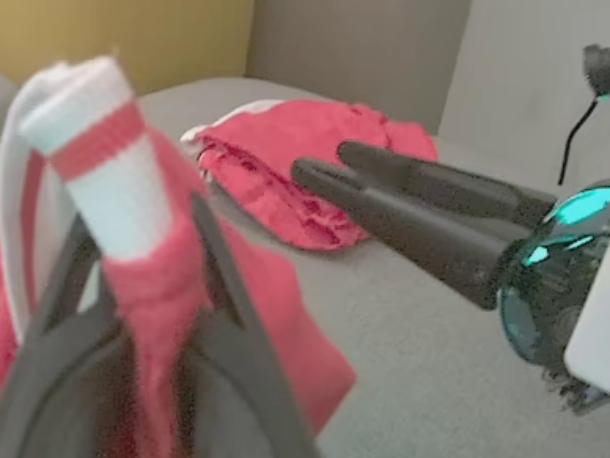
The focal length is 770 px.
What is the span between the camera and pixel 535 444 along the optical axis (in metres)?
0.437

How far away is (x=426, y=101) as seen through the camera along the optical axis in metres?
1.110

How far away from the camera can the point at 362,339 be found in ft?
1.527

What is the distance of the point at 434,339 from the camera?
481 millimetres

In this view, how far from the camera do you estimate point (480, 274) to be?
25.7 cm

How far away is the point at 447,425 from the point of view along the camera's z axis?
43.3 cm

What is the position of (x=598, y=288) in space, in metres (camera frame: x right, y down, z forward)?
(0.076, 0.015, 0.224)

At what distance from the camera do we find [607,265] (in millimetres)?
222

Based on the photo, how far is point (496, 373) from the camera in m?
0.470

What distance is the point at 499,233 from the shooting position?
261 millimetres
